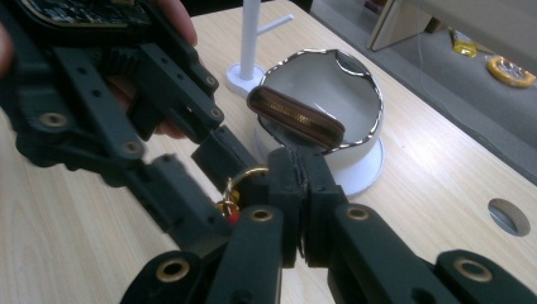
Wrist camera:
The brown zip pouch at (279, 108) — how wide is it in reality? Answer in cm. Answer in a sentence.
Measured across, the brown zip pouch at (279, 108) comes to 2.3 cm.
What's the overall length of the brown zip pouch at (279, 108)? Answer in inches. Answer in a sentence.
Taking its longest dimension, the brown zip pouch at (279, 108) measures about 3.6 in.
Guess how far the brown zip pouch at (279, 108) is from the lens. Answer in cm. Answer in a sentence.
The camera is separated from the brown zip pouch at (279, 108) by 23.5 cm.
